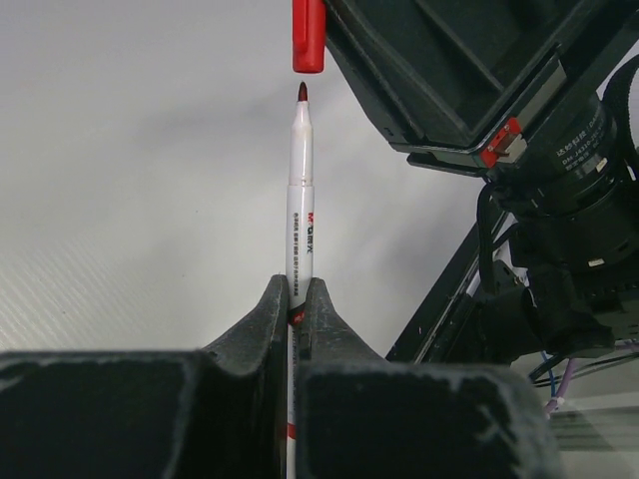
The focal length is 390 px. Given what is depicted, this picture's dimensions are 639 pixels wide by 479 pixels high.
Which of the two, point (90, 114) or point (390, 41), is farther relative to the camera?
point (90, 114)

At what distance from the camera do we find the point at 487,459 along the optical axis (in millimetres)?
29

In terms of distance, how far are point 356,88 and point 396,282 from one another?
266 mm

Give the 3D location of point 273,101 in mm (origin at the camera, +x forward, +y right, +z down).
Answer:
(424, -49, -153)

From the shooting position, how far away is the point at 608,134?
17.0 cm

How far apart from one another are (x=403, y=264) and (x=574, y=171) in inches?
9.77

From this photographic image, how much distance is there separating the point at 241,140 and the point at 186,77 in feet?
0.272

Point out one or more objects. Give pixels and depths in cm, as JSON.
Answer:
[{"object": "red cap", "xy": [309, 35], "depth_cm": 12.7}, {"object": "white pen", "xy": [301, 200], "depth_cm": 13.7}]

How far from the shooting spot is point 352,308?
14.04 inches

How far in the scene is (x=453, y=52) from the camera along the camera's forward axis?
13.6 centimetres

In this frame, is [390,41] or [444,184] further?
[444,184]

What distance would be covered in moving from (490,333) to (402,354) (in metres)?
0.097

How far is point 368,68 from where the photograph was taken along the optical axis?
0.142m

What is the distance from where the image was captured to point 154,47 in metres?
0.377

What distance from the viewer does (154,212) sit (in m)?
0.306

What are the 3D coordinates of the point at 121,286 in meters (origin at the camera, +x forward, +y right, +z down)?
(0.271, -0.137, 0.031)

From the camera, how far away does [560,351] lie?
0.331 m

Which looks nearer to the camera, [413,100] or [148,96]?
[413,100]
